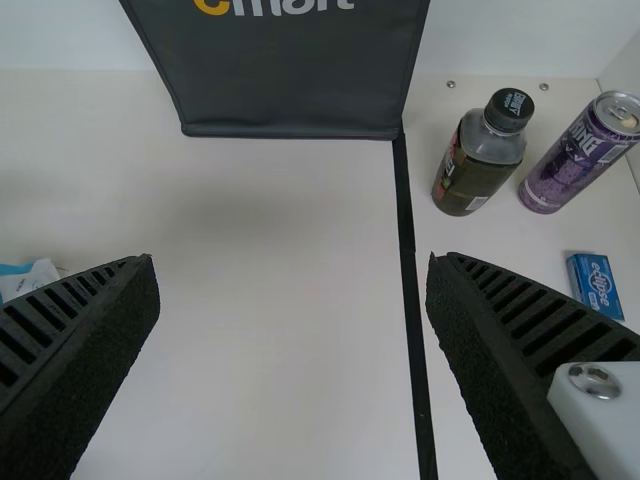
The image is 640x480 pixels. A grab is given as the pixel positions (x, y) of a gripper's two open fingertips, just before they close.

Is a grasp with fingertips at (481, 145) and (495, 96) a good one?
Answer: Yes

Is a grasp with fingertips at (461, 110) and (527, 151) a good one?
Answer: Yes

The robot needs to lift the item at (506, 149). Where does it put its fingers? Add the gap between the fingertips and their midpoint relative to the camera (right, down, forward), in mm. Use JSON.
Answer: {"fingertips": [[469, 98], [530, 153]], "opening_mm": 81, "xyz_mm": [172, -111, 377]}

